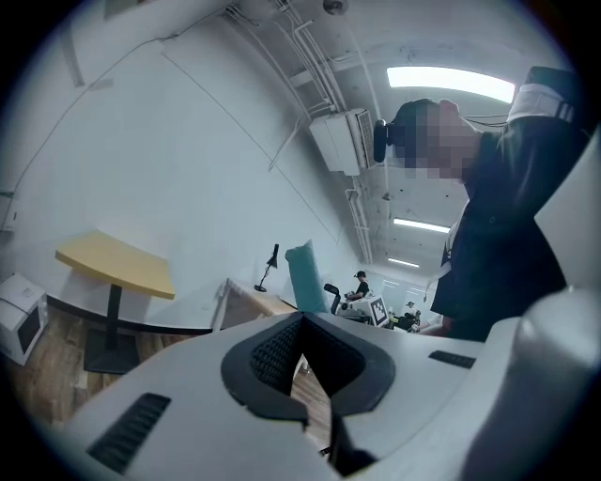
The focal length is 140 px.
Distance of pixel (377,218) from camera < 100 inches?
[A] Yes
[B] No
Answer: B
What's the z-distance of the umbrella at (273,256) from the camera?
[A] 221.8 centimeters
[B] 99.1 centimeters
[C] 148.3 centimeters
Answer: C
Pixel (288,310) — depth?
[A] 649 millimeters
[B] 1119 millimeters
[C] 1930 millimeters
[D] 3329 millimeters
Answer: B
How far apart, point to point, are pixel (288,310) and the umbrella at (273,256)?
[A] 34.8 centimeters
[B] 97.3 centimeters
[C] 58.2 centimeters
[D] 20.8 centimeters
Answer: C
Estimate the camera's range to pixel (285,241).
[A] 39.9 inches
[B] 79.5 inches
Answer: B
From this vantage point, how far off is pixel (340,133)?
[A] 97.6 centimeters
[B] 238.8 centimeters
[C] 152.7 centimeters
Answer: C
